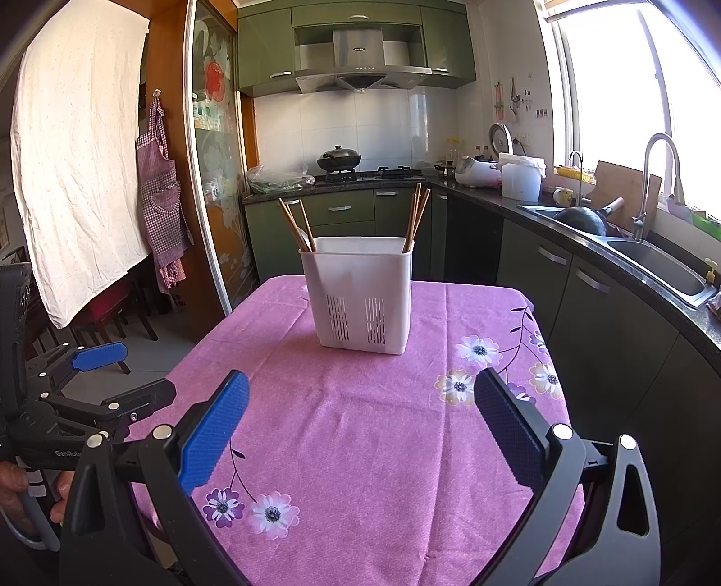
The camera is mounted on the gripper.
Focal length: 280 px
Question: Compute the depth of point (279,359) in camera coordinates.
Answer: 40.1 cm

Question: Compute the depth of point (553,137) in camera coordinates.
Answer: 105.9 cm

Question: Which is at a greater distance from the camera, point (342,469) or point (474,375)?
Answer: point (474,375)

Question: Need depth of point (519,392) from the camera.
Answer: 30.3 cm

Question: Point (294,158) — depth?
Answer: 202.1 cm

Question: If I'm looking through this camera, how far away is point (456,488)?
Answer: 21.0 cm

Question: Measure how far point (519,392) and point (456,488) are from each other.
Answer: 16.0 cm

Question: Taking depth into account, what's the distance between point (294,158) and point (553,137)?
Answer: 188.0 cm

